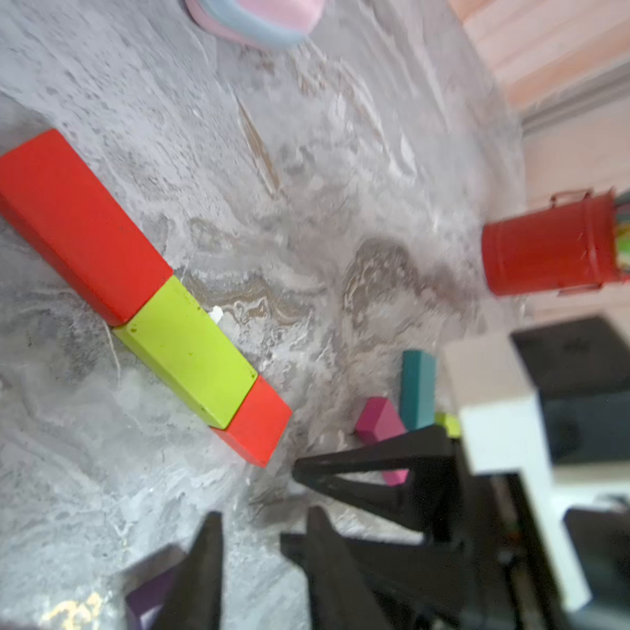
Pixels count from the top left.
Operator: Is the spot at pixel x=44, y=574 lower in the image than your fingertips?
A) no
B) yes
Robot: B)
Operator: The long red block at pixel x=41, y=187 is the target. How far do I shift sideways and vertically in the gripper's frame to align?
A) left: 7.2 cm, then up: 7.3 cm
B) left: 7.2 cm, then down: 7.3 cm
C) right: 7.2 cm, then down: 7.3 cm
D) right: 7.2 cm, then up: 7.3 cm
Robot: A)
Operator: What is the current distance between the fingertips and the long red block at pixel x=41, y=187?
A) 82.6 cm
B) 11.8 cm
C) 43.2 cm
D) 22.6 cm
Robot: B)
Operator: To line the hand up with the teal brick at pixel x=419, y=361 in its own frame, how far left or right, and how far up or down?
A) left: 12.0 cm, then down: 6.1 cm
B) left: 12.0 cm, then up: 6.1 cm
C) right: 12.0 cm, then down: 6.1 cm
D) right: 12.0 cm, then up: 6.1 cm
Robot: C)
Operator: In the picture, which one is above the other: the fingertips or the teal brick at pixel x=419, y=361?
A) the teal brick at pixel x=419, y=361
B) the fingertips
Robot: A)
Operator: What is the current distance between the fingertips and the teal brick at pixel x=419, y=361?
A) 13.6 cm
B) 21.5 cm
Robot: B)
